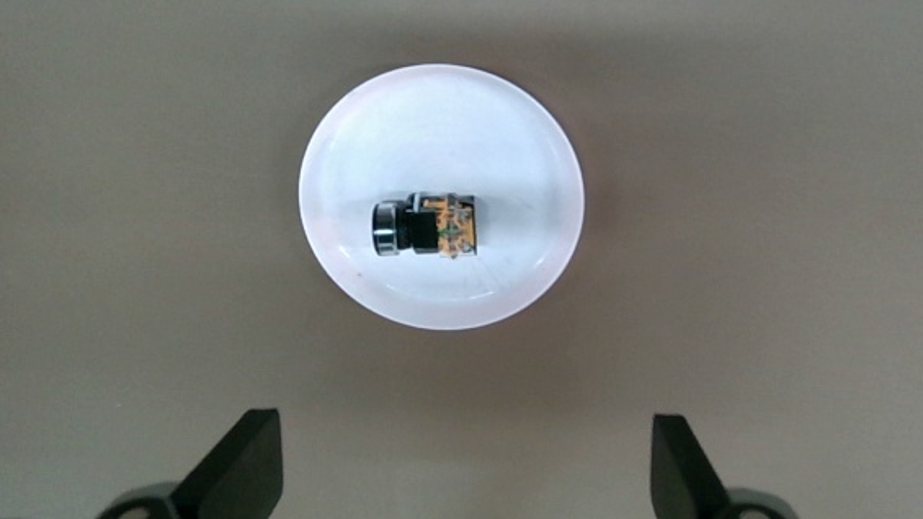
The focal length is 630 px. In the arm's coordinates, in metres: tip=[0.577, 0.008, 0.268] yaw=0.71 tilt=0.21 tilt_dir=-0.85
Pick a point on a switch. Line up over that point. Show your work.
Switch: pixel (427, 227)
Going straight down, the gripper lands at: (491, 158)
Gap right in the image ≈ -0.041 m
Gap up in the image ≈ -0.037 m
Image right, in the arm's axes = (cos(yaw), sin(yaw)) = (cos(0.71), sin(0.71)) = (0.758, 0.652)
Image up, in the arm's axes = (-sin(yaw), cos(yaw)) = (-0.652, 0.758)
Move = gap right · image right + gap up · image up = -0.041 · (0.758, 0.652) + (-0.037) · (-0.652, 0.758) = (-0.007, -0.055) m
New position = tip + move = (0.577, 0.008) + (-0.007, -0.055) = (0.570, -0.047) m
Length of the move = √((-0.007)² + (-0.055)²) = 0.055 m
Lined up before the move (within 0.02 m)? 0.055 ≥ 0.02, so no
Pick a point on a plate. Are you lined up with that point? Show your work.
Plate: pixel (510, 149)
Going straight down, the gripper lands at: (491, 158)
Gap right in the image ≈ 0.013 m
Gap up in the image ≈ 0.006 m
Image right, in the arm's axes = (cos(yaw), sin(yaw)) = (cos(0.71), sin(0.71)) = (0.758, 0.652)
Image up, in the arm's axes = (-sin(yaw), cos(yaw)) = (-0.652, 0.758)
Move = gap right · image right + gap up · image up = 0.013 · (0.758, 0.652) + 0.006 · (-0.652, 0.758) = (0.006, 0.013) m
New position = tip + move = (0.577, 0.008) + (0.006, 0.013) = (0.583, 0.021) m
Length of the move = √(0.006² + 0.013²) = 0.014 m
Lined up (within 0.02 m)? 0.014 < 0.02, so yes
